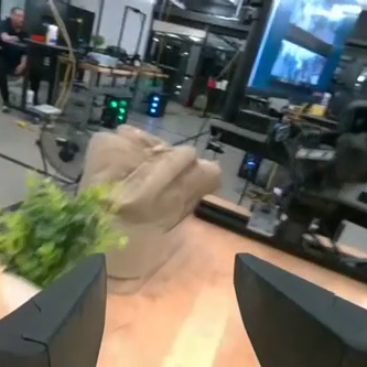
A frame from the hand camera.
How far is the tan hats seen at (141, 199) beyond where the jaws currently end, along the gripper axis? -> 34.9 cm from the fingertips.
